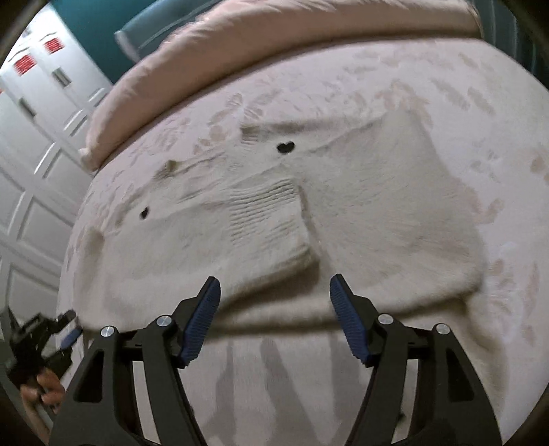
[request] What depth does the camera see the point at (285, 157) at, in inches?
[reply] 8.1 inches
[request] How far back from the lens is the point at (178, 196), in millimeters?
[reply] 242 millimeters
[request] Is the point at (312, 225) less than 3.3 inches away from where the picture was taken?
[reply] nope
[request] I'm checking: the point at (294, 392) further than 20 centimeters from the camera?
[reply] nope
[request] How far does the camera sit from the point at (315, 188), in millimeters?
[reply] 176 millimeters
